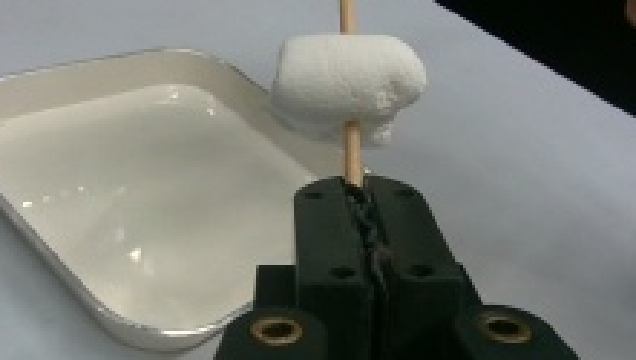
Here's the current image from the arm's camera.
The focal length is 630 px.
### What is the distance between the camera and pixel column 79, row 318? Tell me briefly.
Roughly 20.4 cm from the viewpoint.

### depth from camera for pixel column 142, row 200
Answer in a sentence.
The camera is 25.6 cm from pixel column 142, row 200.

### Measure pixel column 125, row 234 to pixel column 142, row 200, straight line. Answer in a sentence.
It comes to 2.2 cm.

